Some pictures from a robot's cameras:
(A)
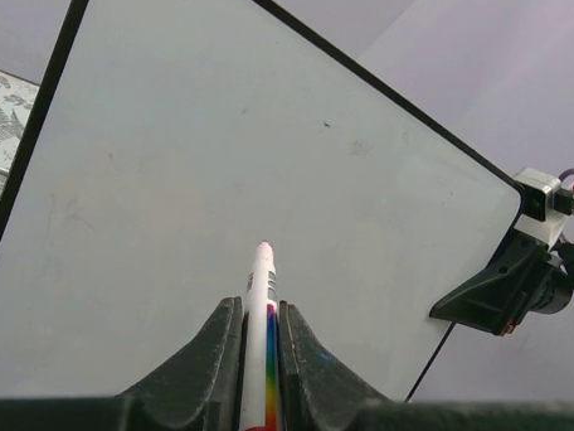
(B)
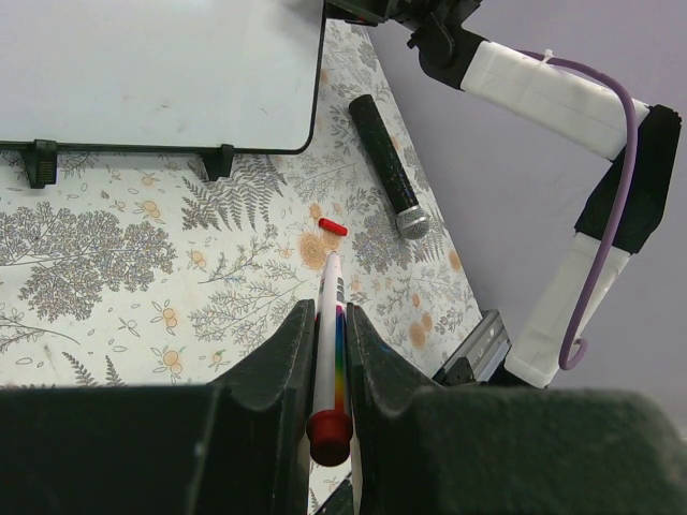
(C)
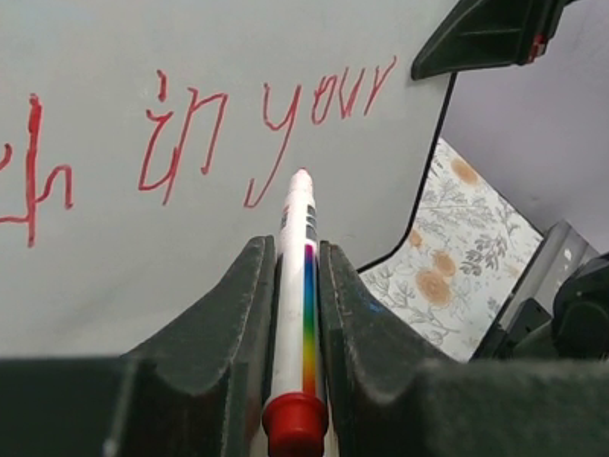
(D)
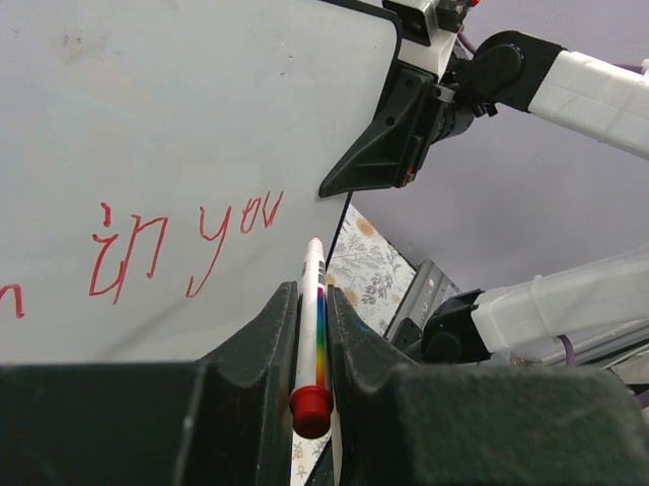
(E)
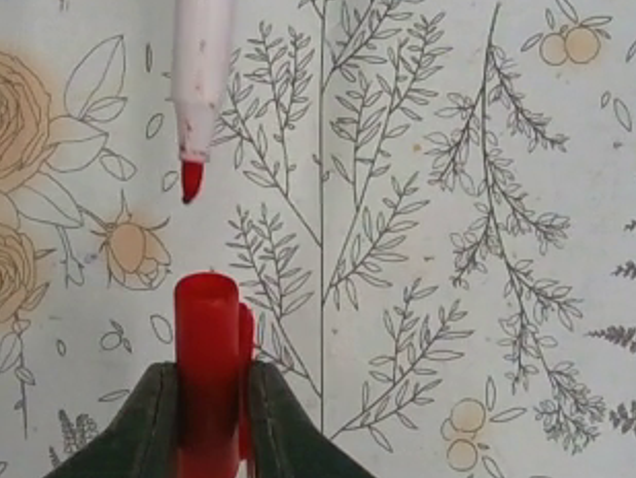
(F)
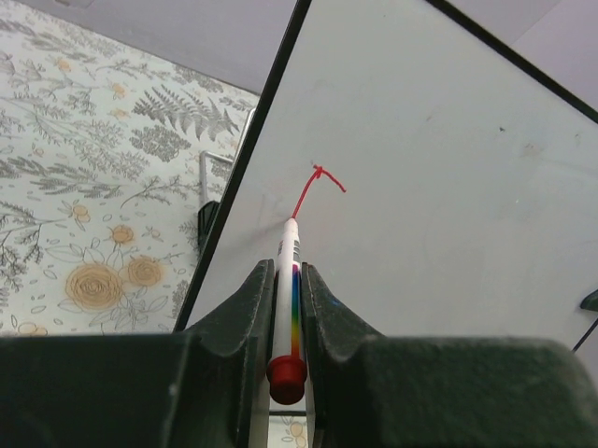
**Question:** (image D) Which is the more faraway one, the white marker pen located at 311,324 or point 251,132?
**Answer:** Point 251,132, by depth.

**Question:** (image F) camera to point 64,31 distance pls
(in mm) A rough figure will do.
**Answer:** About 431 mm from the camera.

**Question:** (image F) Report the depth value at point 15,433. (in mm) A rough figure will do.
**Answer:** It's 29 mm away.

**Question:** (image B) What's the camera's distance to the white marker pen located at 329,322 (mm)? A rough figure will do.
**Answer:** Looks like 133 mm.

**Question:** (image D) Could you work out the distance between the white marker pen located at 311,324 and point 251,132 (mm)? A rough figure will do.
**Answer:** That's roughly 171 mm.

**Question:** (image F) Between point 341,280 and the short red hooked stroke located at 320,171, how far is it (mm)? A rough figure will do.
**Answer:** Roughly 78 mm.

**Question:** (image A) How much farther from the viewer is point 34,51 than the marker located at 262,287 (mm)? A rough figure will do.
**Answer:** Point 34,51 is 478 mm farther back.

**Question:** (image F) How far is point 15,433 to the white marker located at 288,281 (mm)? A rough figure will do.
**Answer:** The distance is about 105 mm.

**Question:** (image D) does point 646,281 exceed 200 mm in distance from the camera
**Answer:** Yes.

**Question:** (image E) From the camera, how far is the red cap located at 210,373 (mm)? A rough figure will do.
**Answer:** 135 mm from the camera.

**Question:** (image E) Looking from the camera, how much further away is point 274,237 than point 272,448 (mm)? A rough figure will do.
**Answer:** Point 274,237 sits 116 mm further back.

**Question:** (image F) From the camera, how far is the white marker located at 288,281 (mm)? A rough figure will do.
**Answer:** The white marker located at 288,281 sits about 132 mm away.

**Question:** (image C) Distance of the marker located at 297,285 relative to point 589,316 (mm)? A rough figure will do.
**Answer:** It's about 403 mm.

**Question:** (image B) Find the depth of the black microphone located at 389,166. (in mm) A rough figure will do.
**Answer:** It's 634 mm away.

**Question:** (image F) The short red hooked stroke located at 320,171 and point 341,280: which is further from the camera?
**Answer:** point 341,280

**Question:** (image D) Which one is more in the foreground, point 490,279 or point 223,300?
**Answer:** Closer: point 223,300

